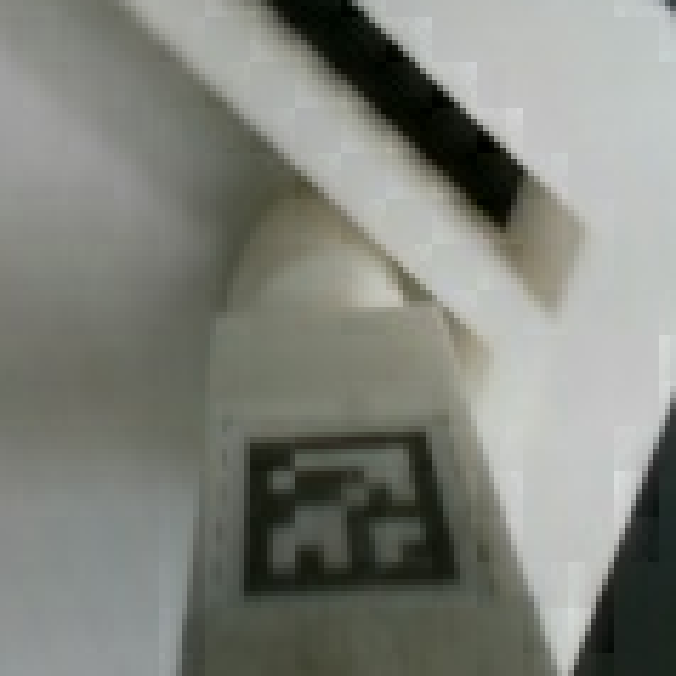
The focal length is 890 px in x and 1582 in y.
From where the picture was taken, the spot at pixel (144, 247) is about 154 mm away.
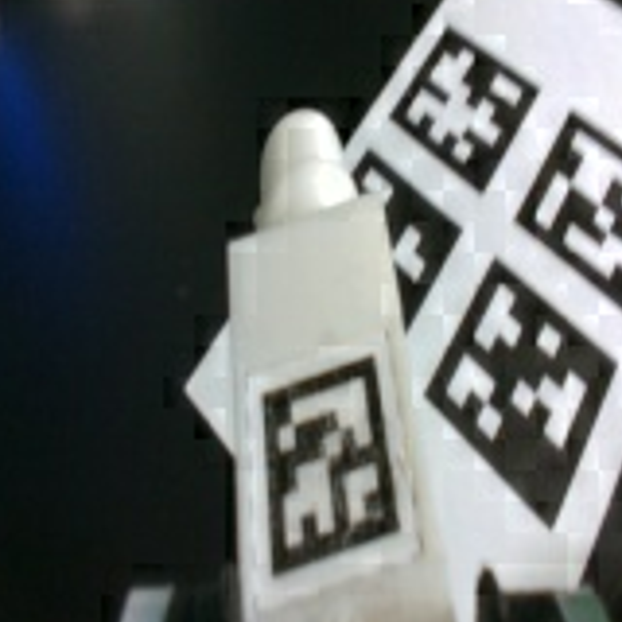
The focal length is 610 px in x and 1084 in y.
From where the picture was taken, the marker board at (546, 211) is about 240 mm away.
